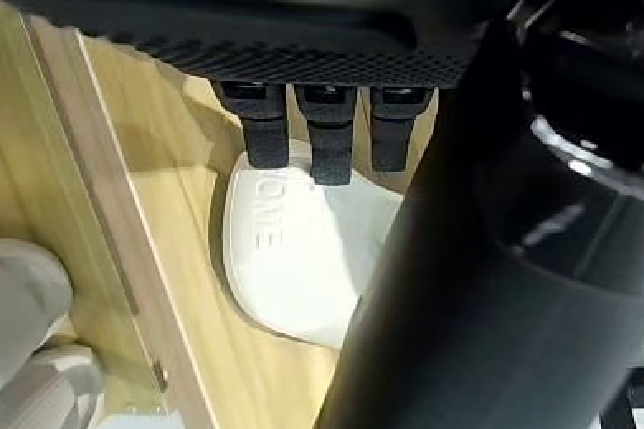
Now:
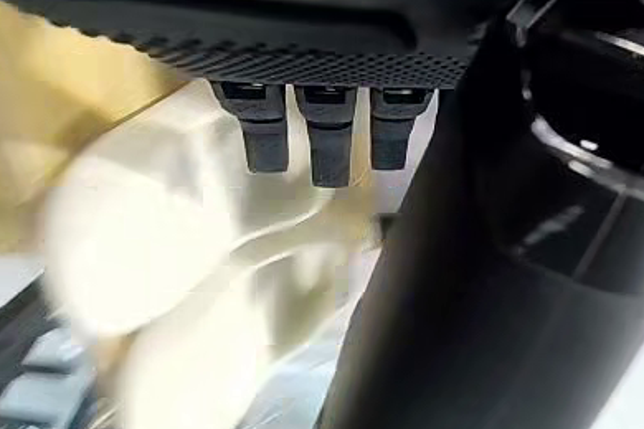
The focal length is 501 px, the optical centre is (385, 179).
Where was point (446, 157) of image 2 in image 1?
on the gripper
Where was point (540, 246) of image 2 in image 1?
on the gripper
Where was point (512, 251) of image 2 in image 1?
on the gripper
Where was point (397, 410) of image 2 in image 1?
on the gripper
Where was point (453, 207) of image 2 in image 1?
on the gripper
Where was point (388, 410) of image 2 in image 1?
on the gripper
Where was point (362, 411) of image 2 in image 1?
on the gripper
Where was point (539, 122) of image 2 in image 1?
on the gripper
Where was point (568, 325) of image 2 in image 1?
on the gripper
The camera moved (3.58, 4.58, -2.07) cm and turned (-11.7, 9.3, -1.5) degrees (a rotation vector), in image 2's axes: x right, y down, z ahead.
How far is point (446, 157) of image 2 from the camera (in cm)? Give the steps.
In image 1: it moves with the camera, so can't triangulate
Depth by eye ~ 6.7 cm
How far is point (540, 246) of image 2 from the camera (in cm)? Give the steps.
In image 1: it moves with the camera, so can't triangulate
Depth by eye ~ 6.2 cm
